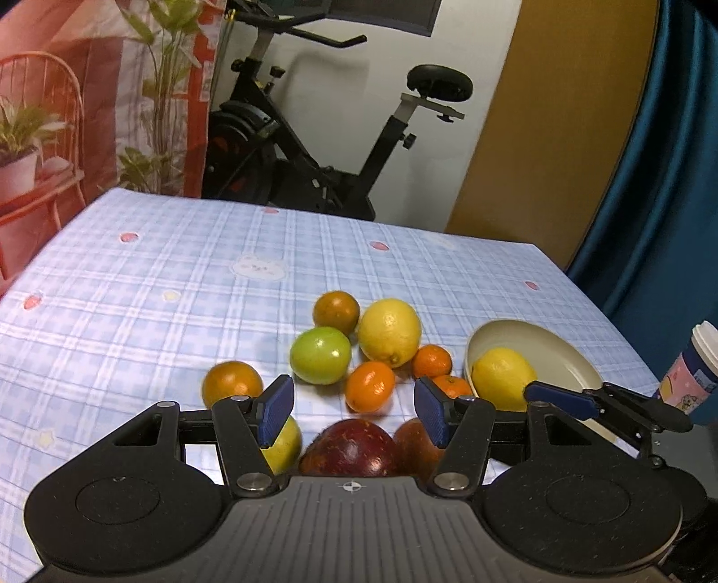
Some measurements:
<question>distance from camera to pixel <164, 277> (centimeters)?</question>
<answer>31.3 centimeters</answer>
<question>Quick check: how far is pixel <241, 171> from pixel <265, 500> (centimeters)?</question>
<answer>122.2 centimeters</answer>
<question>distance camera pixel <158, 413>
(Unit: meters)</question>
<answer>0.084 meters</answer>
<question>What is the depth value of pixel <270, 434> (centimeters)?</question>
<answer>10.0 centimeters</answer>
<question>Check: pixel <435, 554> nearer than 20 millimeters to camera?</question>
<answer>no</answer>
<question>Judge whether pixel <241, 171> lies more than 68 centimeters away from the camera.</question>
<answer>yes</answer>
